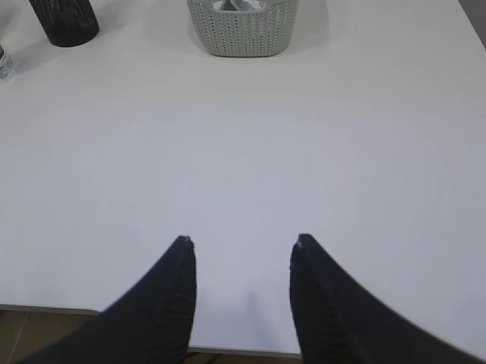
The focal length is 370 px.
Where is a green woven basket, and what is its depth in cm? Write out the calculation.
Location: (244, 26)
Edges: (194, 28), (293, 28)
Apparent size = 293 − 194 = 99 px
Actual size ≈ 13.6 cm
Depth = focal length × actual size / apparent size = 370 × 13.6 / 99 = 50.8 cm
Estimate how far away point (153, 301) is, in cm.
8.0
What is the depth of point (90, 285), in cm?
33.8
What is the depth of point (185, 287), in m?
0.100
